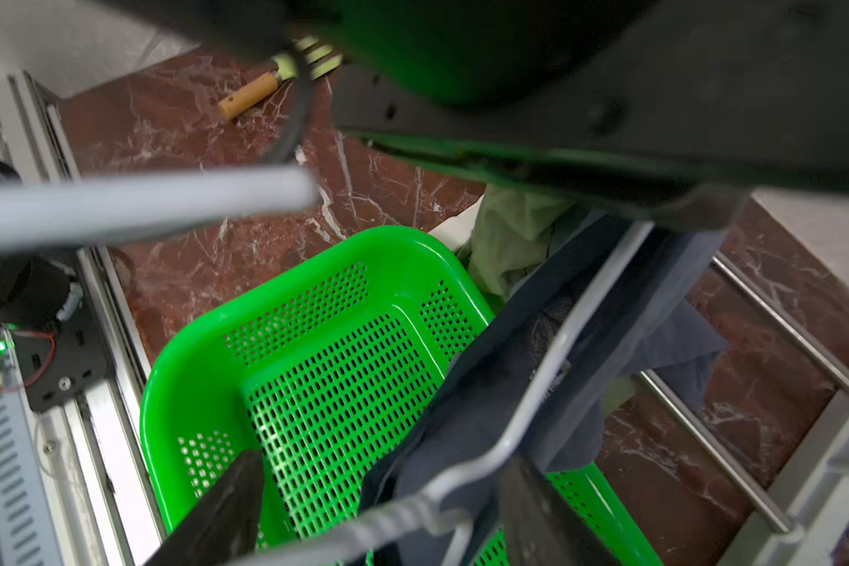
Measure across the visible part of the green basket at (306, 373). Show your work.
True size ≈ 26.4 cm
Edges: (153, 482), (487, 305)
Apparent size = √((487 - 153)² + (482 - 305)²) = 378 px
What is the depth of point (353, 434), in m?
0.35
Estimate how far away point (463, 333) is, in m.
0.33
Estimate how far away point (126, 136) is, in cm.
46.6
